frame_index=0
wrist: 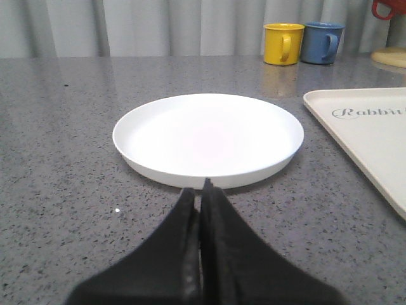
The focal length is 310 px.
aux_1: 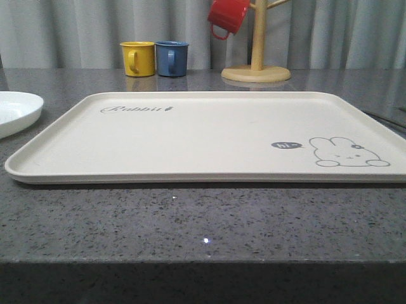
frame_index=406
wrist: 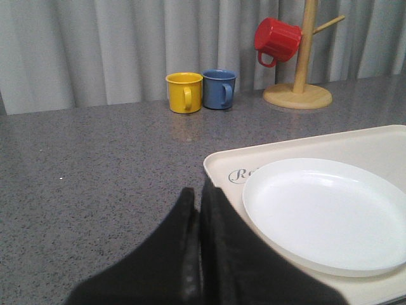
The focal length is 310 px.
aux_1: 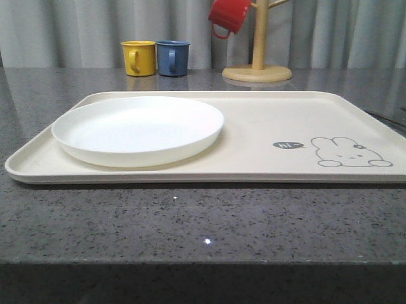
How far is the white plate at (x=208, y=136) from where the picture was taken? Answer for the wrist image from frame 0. About 12.9 in
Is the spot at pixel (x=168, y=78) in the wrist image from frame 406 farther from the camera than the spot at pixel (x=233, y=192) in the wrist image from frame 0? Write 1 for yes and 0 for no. 1
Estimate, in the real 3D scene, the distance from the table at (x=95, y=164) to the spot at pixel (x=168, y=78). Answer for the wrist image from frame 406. About 10.2 in
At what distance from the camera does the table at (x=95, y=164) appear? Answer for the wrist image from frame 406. About 18.1 in
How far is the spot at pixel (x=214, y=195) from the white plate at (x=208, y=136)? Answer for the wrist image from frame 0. About 8.7 in
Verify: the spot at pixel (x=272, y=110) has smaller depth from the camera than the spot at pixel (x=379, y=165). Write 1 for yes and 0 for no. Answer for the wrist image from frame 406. 0
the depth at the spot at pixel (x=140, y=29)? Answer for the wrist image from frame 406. About 25.8 in
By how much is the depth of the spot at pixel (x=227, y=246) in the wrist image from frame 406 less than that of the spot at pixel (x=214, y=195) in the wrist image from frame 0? 1.3 in
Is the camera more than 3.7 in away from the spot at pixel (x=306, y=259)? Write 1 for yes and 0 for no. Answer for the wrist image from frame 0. 1
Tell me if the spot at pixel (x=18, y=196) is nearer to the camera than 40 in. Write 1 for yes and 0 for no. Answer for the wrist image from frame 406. 1
